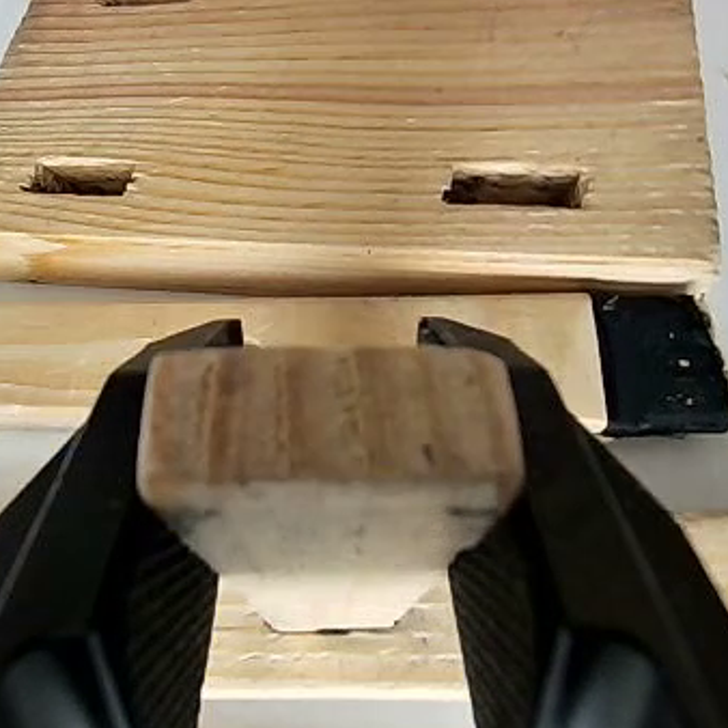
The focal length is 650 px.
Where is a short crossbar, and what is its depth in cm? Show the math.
Pixel: (330, 423)
Edges: (138, 490), (520, 490)
Apparent size = 520 − 138 = 382 px
Actual size ≈ 3.5 cm
Depth = focal length × actual size / apparent size = 650 × 3.5 / 382 = 6.0 cm
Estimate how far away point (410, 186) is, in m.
0.176
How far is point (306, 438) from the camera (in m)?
0.060
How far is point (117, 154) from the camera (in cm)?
19.7
